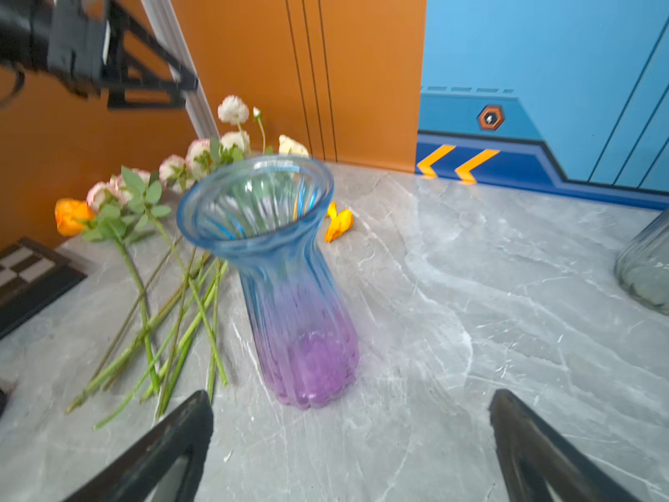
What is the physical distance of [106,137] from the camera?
2.153 ft

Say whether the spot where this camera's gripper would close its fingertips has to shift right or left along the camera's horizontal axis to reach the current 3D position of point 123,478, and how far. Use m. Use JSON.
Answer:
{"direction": "left", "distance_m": 0.050}

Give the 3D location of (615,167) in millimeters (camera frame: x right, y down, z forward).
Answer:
(494, -137, 460)

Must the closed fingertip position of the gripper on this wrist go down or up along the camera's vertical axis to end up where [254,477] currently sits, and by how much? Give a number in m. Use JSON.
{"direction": "down", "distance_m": 0.147}

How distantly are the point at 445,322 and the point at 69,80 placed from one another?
43.2cm

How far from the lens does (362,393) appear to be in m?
0.31

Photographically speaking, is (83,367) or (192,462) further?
(83,367)

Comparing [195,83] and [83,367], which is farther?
[83,367]

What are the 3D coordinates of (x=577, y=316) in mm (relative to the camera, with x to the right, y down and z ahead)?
(300, 75, 331)

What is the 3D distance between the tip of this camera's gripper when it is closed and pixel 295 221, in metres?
0.10

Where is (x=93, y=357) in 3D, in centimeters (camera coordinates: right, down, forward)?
(-30.9, 12.8, 38.6)

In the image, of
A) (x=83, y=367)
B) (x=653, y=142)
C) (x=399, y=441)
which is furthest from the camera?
(x=653, y=142)

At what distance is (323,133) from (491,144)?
38.0 centimetres

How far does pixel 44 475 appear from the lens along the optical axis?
29.8 cm

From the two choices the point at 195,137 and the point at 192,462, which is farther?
the point at 195,137

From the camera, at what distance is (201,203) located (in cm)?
20.1

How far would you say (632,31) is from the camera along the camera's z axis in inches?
14.17

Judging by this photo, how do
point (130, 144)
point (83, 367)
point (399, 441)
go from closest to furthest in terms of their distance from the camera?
point (399, 441) → point (83, 367) → point (130, 144)

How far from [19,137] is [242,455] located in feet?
2.19

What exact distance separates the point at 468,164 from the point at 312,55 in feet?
1.29

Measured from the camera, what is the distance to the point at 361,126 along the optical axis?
635 millimetres

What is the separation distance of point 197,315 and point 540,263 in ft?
1.60

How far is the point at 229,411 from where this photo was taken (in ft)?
1.03

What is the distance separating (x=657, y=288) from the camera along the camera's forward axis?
0.32 meters

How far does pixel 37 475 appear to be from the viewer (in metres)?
0.30

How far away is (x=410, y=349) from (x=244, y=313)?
228mm

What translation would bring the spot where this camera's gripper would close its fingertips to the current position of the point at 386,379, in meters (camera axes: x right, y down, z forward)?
(0.054, 0.085, 0.218)
